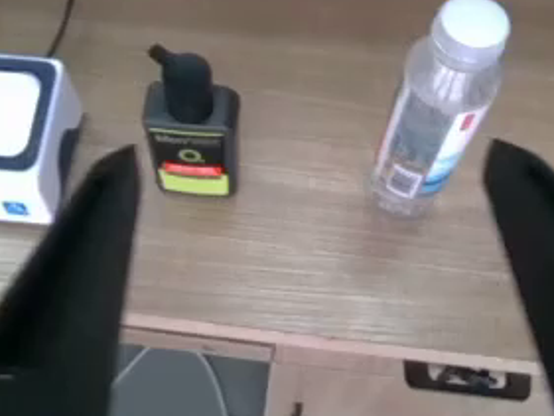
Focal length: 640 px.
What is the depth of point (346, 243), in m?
0.485
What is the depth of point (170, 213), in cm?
49.3
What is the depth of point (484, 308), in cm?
46.5
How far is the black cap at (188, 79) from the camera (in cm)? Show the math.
Actual span ≈ 2.9 cm
Edge pixels: (164, 88), (209, 73)
Span in the image = √((209 − 164)² + (88 − 73)²) = 47 px
Depth = focal length × actual span / span in the image = 640 × 2.9 / 47 = 39.5 cm
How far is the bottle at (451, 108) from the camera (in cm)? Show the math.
Actual span ≈ 4.9 cm
Edge pixels: (398, 92), (483, 118)
Span in the image = √((483 − 398)² + (118 − 92)²) = 89 px
Depth = focal length × actual span / span in the image = 640 × 4.9 / 89 = 35.2 cm
